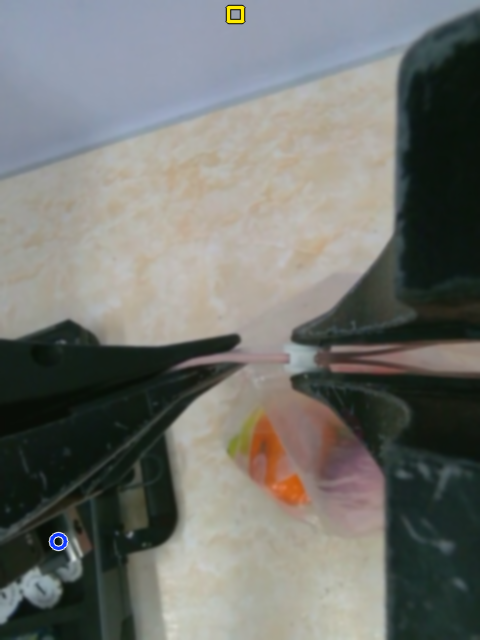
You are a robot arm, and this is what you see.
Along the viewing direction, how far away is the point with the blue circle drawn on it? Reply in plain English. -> In camera coordinates, the point with the blue circle drawn on it has a depth of 0.152 m.
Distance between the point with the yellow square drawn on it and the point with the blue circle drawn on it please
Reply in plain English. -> The actual distance between the point with the yellow square drawn on it and the point with the blue circle drawn on it is close to 0.581 m.
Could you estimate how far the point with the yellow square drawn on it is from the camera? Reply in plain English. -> The camera is separated from the point with the yellow square drawn on it by 0.529 m.
